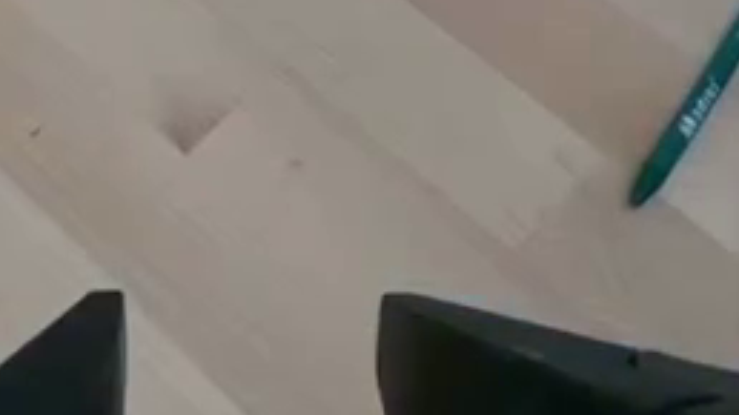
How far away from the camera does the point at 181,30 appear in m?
0.33

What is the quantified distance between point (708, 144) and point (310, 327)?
0.479 feet

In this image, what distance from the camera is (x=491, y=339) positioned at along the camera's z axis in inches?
3.61

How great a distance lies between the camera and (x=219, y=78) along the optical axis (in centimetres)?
32.1

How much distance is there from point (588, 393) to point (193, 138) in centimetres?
25.2

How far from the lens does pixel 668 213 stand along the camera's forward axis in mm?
326

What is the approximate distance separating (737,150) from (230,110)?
168 millimetres

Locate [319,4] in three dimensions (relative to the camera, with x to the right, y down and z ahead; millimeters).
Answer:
(-19, -73, 334)

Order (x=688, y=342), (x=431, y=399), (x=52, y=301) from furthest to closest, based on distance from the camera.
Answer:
(x=688, y=342) → (x=52, y=301) → (x=431, y=399)

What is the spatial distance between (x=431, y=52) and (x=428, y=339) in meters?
0.24

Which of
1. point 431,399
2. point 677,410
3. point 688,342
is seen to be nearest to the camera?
point 677,410

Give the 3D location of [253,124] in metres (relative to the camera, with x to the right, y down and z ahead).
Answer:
(-0.040, -0.028, 0.317)

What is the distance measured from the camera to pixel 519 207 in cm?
32.1

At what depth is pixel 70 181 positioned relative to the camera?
303 millimetres

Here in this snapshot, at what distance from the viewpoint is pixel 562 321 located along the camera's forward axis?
12.24 inches

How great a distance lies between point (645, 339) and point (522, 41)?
0.350 ft

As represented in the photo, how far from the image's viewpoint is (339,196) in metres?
0.31

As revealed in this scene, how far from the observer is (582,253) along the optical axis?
0.32 metres

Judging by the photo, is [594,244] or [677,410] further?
[594,244]

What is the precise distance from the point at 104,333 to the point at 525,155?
253 mm

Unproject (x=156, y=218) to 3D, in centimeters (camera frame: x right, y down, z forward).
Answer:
(-7.1, 0.4, 30.3)

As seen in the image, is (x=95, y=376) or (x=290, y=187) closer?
(x=95, y=376)
